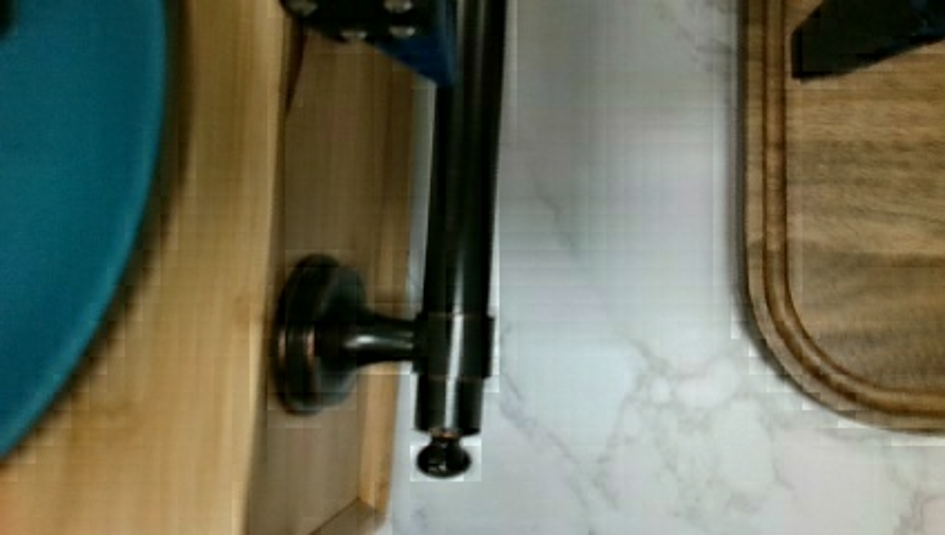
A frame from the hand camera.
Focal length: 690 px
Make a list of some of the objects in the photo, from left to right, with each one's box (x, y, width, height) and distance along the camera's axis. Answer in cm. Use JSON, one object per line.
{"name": "blue plate", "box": [0, 0, 167, 455], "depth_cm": 17.8}
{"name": "wooden cutting board", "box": [742, 0, 203, 430], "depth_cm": 25.8}

